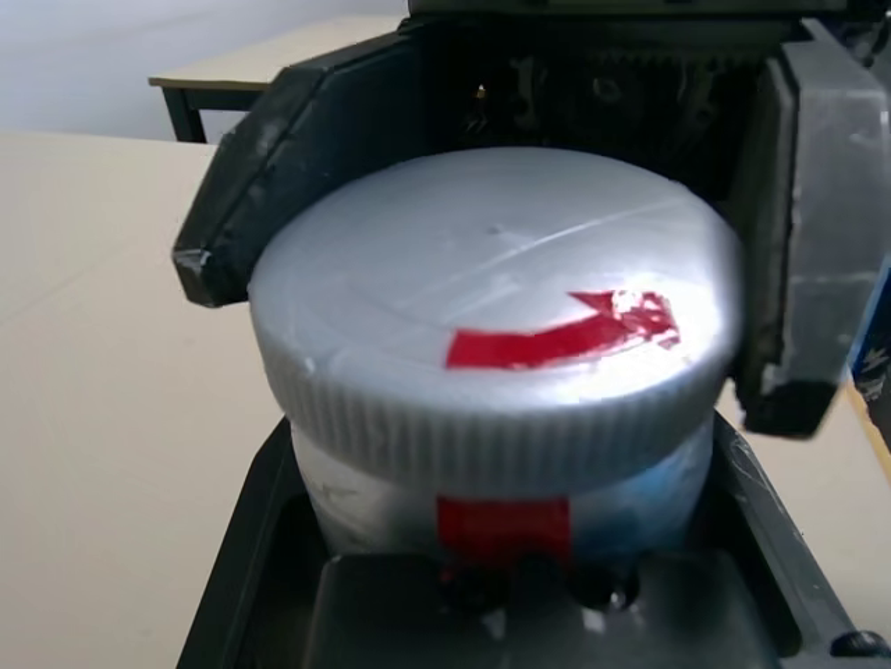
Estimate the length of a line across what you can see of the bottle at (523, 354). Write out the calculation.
Actual size ≈ 5.3 cm
Endpoints: (264, 361), (734, 350)
Size in pixels = √((734 - 264)² + (361 - 350)²) = 470 px
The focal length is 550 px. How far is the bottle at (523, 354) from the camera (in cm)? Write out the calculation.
Depth = focal length × actual size / size in pixels = 550 × 5.3 / 470 = 6.2 cm
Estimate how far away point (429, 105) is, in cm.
12.3
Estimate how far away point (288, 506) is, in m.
0.079
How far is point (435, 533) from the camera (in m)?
0.063
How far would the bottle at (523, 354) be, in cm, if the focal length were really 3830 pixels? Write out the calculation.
Depth = focal length × actual size / size in pixels = 3830 × 5.3 / 470 = 43.2 cm
